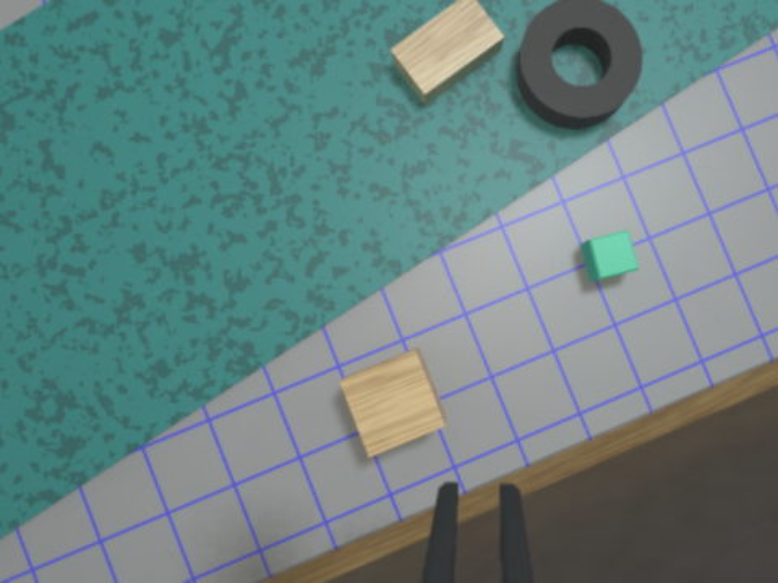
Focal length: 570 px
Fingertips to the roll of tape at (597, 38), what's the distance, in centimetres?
25.8
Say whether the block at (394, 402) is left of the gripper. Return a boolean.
True
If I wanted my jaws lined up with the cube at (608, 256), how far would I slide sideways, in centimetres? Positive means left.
-6.5
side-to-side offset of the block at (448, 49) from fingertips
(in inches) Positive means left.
0.8
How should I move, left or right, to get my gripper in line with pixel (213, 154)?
left
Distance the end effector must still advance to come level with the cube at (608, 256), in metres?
0.170
